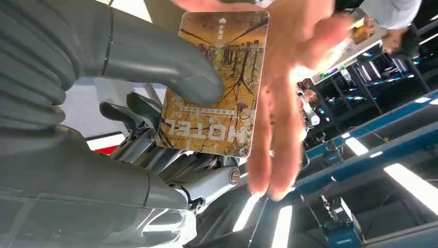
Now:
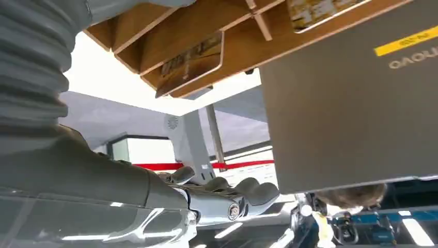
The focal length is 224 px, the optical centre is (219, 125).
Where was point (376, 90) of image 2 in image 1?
out of view
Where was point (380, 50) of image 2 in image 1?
out of view
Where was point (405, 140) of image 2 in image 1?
out of view
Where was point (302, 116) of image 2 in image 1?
out of view
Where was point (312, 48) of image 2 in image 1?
out of view
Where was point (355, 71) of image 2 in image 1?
out of view
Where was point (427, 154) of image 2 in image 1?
out of view
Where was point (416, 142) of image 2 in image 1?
out of view
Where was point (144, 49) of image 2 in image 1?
out of view
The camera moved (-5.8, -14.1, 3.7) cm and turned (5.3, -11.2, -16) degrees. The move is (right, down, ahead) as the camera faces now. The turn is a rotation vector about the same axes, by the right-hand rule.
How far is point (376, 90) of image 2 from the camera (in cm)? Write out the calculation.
In image 1: out of view, so can't triangulate
Depth by eye ~ 24.1 cm
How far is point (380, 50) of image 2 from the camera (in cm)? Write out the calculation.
In image 1: out of view, so can't triangulate
Depth by eye ~ 25.2 cm
